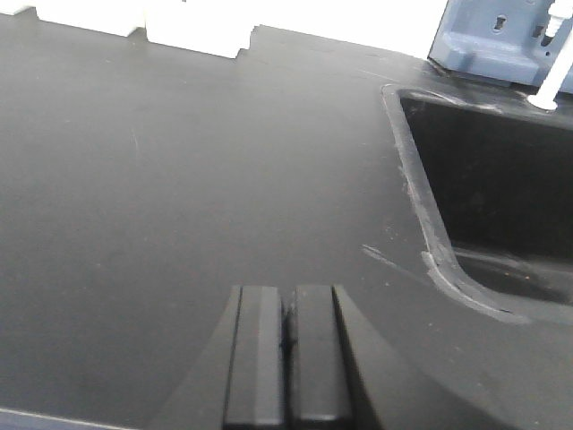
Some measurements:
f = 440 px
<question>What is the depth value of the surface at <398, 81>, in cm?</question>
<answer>71.9 cm.</answer>
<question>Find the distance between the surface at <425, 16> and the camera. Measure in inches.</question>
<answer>32.5 in.</answer>
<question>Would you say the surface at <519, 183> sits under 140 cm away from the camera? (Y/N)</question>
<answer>Y.</answer>
